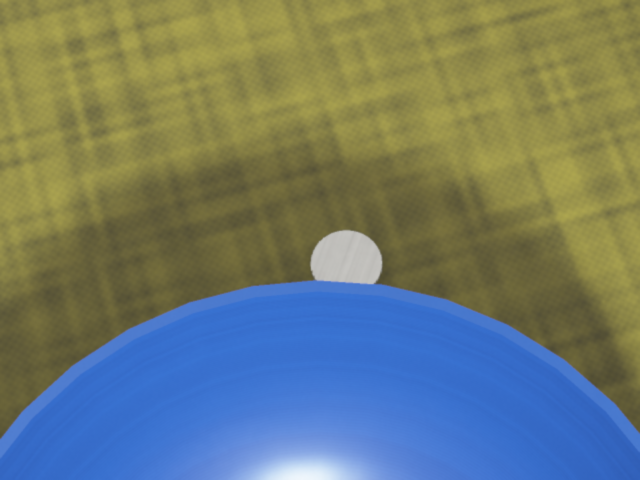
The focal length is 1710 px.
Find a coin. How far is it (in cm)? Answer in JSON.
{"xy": [346, 258], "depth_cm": 49.5}
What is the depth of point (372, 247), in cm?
49.7
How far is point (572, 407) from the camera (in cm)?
42.2
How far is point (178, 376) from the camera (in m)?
0.439
